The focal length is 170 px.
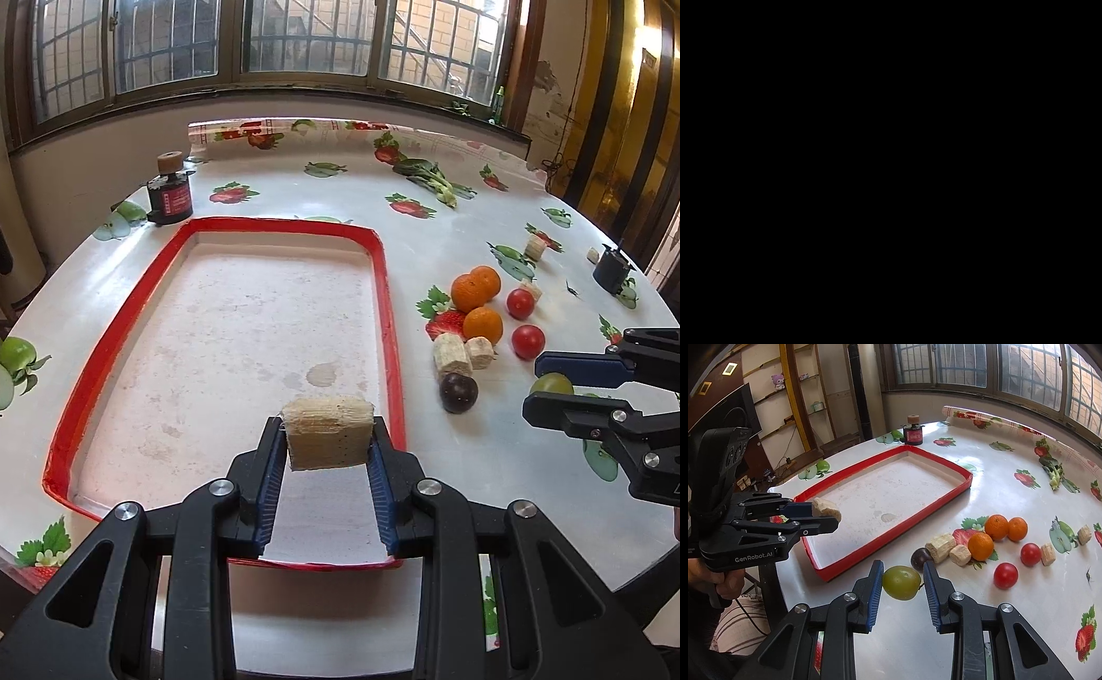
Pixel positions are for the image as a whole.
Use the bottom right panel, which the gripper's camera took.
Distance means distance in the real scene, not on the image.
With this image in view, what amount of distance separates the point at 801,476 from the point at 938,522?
0.370 meters

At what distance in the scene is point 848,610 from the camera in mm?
68

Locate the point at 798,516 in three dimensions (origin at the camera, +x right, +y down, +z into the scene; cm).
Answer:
(-11.3, 0.5, 17.4)

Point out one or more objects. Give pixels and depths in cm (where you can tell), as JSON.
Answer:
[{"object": "chunk", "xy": [826, 507], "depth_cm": 16.2}, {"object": "green grape", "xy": [901, 583], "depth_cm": 10.2}, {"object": "dark jar", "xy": [913, 434], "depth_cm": 44.6}, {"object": "dark plum", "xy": [921, 558]}]

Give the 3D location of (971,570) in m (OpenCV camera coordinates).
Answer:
(0.095, 0.071, 0.183)

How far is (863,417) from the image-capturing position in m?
1.751

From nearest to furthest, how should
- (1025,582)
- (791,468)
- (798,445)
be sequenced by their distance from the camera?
(1025,582)
(791,468)
(798,445)

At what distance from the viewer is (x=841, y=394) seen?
67.20 inches

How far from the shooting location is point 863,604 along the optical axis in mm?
73

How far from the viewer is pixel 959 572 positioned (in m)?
0.184

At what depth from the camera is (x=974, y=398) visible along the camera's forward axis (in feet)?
3.461

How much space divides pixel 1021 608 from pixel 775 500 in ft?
1.050

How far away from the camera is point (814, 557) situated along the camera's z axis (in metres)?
0.220

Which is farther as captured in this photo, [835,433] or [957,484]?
[835,433]

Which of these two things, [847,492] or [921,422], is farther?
[921,422]

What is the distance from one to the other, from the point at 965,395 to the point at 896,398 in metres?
0.919

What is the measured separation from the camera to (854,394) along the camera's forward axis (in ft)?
5.049

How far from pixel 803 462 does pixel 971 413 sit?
1.761 metres
